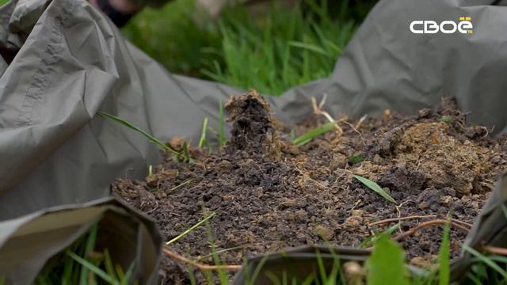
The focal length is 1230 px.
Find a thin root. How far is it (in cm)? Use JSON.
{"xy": [428, 224], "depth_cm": 89.0}
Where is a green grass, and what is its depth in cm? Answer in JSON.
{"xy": [150, 138], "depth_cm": 106.2}
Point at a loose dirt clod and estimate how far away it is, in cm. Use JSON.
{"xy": [252, 127], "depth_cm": 106.3}
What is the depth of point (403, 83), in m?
1.198
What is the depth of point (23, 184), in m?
1.006
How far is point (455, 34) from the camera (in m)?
1.145
